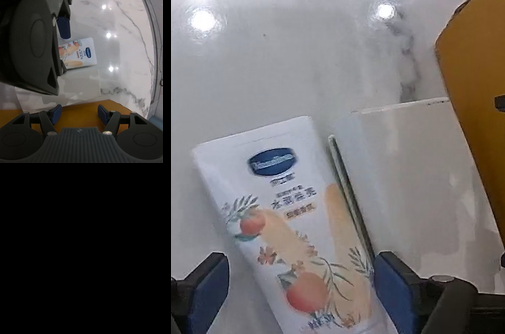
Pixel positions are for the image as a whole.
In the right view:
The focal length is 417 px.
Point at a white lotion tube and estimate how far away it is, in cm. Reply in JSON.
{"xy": [293, 230], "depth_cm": 16.1}
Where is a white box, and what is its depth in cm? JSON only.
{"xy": [417, 181], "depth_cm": 16.9}
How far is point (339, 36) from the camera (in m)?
0.22
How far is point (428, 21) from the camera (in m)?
0.24
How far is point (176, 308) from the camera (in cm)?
10.3
